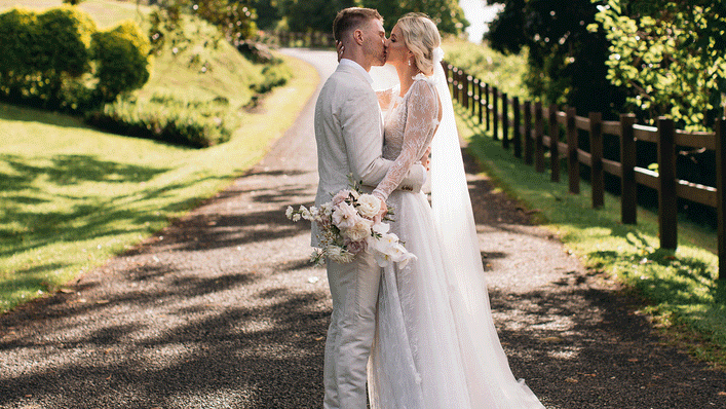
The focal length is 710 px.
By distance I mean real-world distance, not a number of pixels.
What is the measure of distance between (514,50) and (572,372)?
17.5 meters

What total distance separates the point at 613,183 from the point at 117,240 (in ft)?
38.7

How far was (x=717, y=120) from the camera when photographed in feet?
20.3

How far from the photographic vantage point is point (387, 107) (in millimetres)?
3723

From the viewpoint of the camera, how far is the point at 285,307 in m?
5.81

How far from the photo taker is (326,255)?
3.21 meters

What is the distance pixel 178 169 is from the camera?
580 inches

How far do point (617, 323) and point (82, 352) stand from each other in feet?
12.7

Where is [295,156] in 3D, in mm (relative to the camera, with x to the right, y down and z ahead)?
(-1510, -1066, 15831)

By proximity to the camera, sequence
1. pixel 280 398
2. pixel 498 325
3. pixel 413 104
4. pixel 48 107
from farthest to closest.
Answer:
pixel 48 107 > pixel 498 325 > pixel 280 398 > pixel 413 104

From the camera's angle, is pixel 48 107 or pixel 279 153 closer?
pixel 279 153

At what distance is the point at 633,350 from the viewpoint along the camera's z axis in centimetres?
464

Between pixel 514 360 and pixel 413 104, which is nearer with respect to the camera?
pixel 413 104

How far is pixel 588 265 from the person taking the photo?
268 inches

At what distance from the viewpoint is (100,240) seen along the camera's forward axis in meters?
8.43

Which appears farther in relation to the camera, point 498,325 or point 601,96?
point 601,96

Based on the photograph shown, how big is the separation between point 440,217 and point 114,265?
4.73m

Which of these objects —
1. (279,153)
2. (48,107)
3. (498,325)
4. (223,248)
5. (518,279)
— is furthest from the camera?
(48,107)

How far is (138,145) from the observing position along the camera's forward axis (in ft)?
58.1

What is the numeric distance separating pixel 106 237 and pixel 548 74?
16508 millimetres

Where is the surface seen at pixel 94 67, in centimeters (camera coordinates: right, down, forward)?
(-820, -420, 2190)

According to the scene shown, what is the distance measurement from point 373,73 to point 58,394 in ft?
8.71

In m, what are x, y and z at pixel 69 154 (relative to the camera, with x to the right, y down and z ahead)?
(-6.34, -1.07, 15.45)
